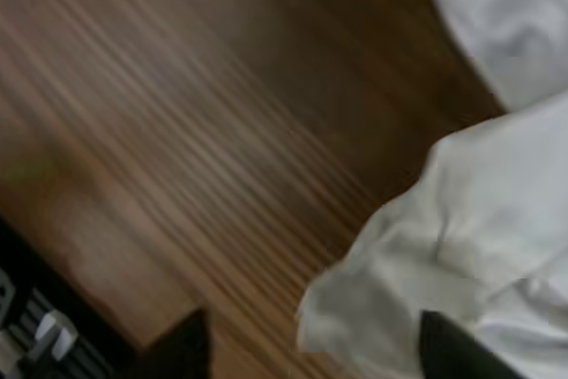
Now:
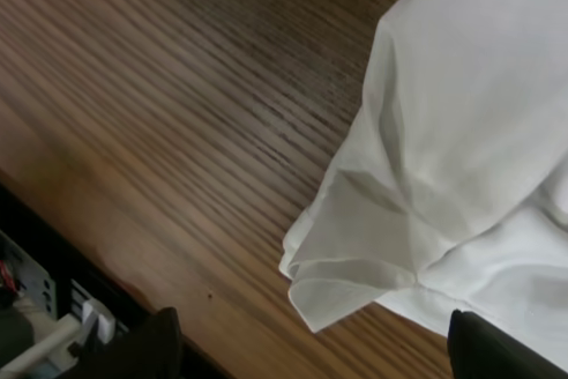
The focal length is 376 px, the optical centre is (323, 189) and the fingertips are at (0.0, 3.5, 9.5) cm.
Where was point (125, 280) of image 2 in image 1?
[95, 295]
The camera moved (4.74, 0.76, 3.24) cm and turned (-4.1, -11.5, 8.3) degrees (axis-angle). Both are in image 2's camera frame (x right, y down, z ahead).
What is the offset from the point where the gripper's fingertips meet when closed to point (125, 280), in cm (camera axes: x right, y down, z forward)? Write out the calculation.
Match in image 1: (95, 295)
Lens distortion: small
Without the rotation = (95, 295) rotated by (4.1, 11.5, -8.3) degrees = (204, 282)
Shift in x = 204 - 125 = 79 px
Pixels from centre = 204 - 323 = -119 px
Depth = (focal length · move right - pixels from centre · move ahead) / shift = (376 · 4.74 - (-119) · 3.24) / 79 = (1782.24 - (-385.56)) / 79 = 2167.8 / 79 = 27.4 cm
Right of the camera = (x - centre x) · depth / focal length = (125 - 323) · 27.4 / 376 = -14.4 cm
Down from the camera = (y - centre y) · depth / focal length = (280 - 189) · 27.4 / 376 = 6.6 cm
From the fingertips = (right, down, depth) - fingertips = (-14.4, 6.6, 27.4) - (0.0, 3.5, 9.5) = (-14.4, 3.1, 17.9) cm
Between the fingers? no
